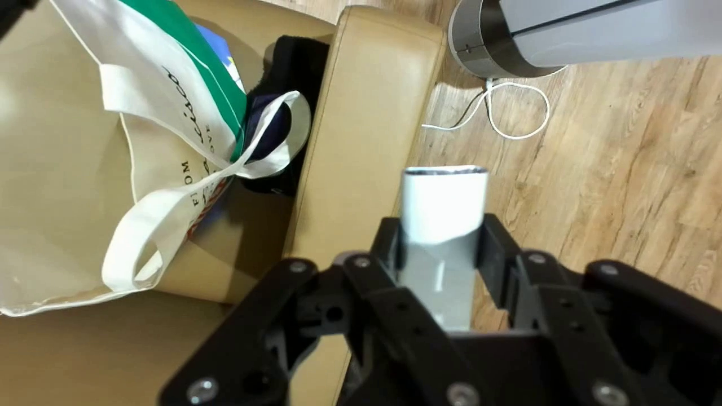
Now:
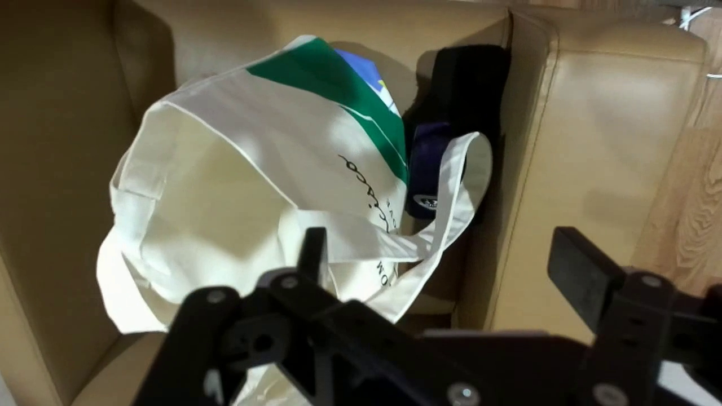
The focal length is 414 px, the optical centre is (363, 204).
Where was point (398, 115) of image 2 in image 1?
[243, 90]
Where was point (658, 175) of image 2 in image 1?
[414, 124]
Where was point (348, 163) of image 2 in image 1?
[170, 75]
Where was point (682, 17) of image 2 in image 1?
[486, 87]
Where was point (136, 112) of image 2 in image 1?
out of view
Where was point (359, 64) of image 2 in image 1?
[209, 34]
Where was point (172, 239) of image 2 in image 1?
out of view
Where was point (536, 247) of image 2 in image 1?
[327, 177]
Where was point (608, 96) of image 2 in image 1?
[380, 55]
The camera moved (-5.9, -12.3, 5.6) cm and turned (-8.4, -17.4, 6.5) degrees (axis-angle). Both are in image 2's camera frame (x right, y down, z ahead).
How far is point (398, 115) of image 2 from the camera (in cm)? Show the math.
Same point in image 1: (243, 90)
Lens distortion: small
Corrected for the turn = (243, 90) rotated by (8.4, 17.4, -6.5) degrees = (354, 36)
Disparity in y = 36 − 115 = -79 px
Pixels from centre = 36 − 204 = -168 px
Depth = (focal length × move down − pixels from centre × move ahead) / disparity = (414 × (-12.3) − (-168) × 5.6) / (-79) = (-5092.2 − (-940.8)) / (-79) = -4151.4 / (-79) = 52.5 cm
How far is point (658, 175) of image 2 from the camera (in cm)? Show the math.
Same point in image 1: (414, 124)
Lens distortion: small
Corrected for the turn = (414, 124) rotated by (8.4, 17.4, -6.5) degrees = (542, 34)
Disparity in y = 34 − 175 = -141 px
Pixels from centre = 34 − 204 = -170 px
Depth = (focal length × move down − pixels from centre × move ahead) / disparity = (414 × (-12.3) − (-170) × 5.6) / (-141) = (-5092.2 − (-952)) / (-141) = -4140.2 / (-141) = 29.4 cm
